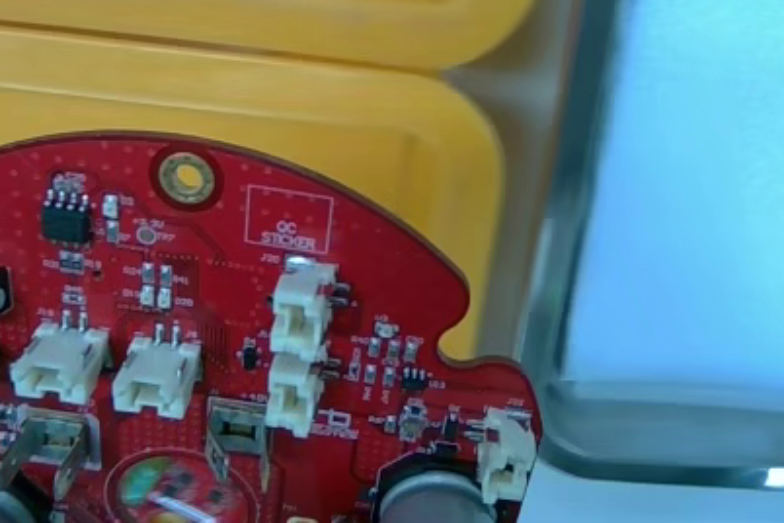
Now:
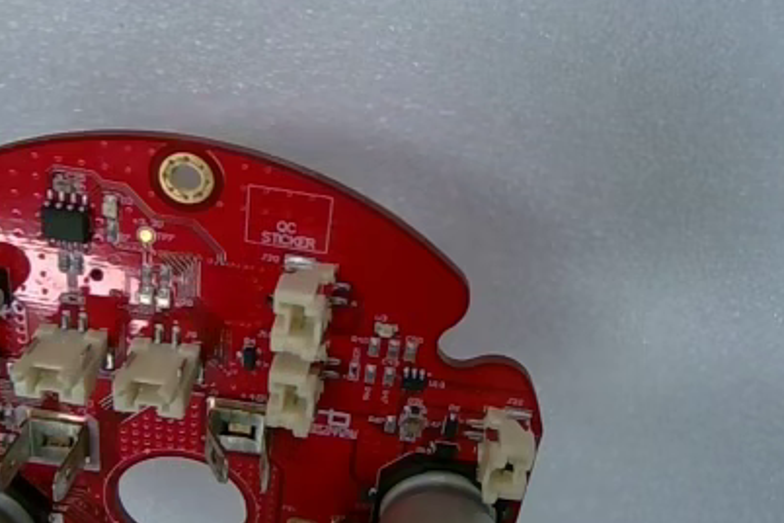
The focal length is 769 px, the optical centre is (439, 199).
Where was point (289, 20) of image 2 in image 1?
[781, 90]
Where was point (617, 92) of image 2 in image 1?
out of view
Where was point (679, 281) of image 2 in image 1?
out of view
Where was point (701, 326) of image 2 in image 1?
out of view
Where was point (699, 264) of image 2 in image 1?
out of view
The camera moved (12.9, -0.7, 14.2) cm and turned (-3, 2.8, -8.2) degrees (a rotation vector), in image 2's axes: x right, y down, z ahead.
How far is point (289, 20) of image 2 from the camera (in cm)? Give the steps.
Match in image 1: (781, 90)
Lens distortion: small
With the camera's turn undone = (781, 90) rotated by (3, -2.8, 8.2) degrees = (754, 98)
Disparity in x = 754 - 289 = 465 px
Pixels from centre = 754 - 439 = 315 px
Depth = (focal length × move right - pixels from centre × move ahead) / disparity = (769 × 12.9 - 315 × 14.2) / 465 = (9920.1 - 4473) / 465 = 5447.1 / 465 = 11.7 cm
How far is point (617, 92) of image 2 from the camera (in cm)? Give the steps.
Match in image 1: out of view, so can't triangulate
Estimated depth ≈ 12.2 cm
